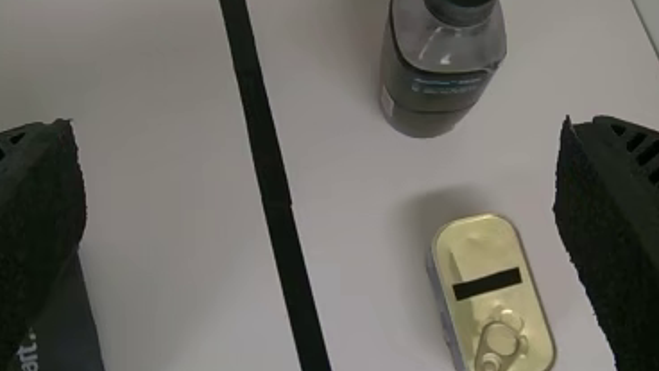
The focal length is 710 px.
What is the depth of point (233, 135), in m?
0.497
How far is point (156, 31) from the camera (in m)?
0.525
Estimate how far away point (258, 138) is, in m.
0.497
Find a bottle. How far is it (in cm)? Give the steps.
Position in the image: (443, 51)
Opposite edges: (384, 40), (506, 45)
Span in pixels = √((506 − 384)² + (45 − 40)²) = 122 px
Real span ≈ 7.0 cm
Depth = focal length × real span / span in pixels = 710 × 7.0 / 122 = 40.7 cm
